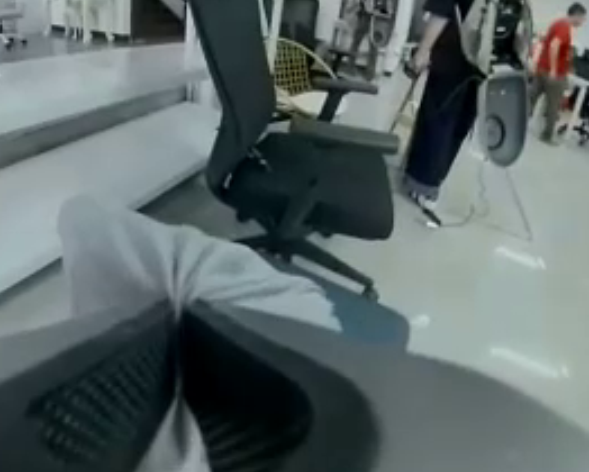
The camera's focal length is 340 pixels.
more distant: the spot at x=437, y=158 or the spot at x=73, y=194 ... The spot at x=437, y=158
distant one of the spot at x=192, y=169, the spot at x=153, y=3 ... The spot at x=153, y=3
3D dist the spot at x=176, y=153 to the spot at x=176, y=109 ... 0.7 m
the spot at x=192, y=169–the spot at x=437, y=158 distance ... 1.3 m
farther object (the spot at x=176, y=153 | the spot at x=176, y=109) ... The spot at x=176, y=109
